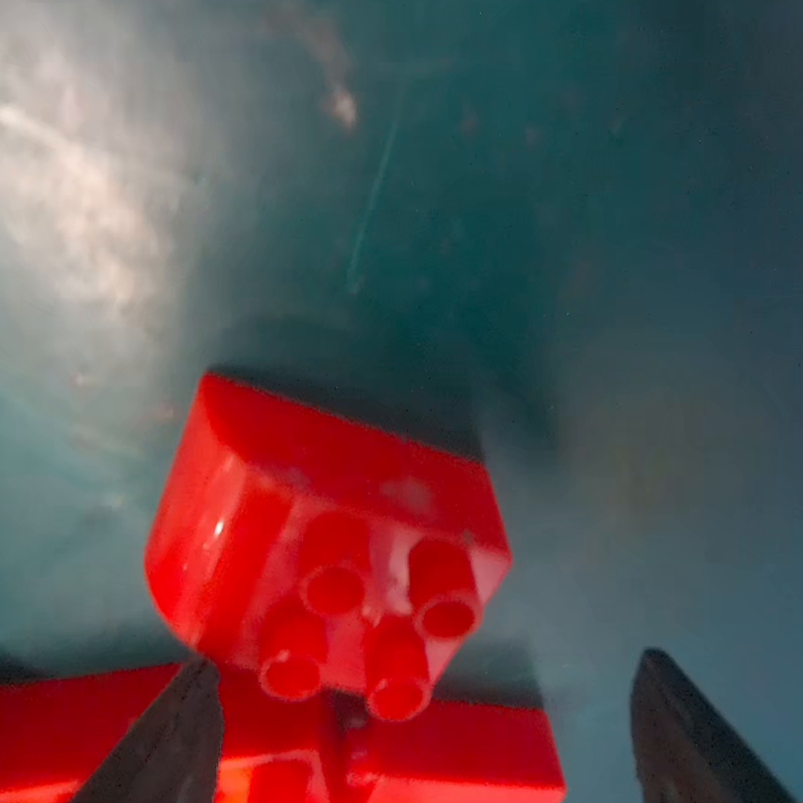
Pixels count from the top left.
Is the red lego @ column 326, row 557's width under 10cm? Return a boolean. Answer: True
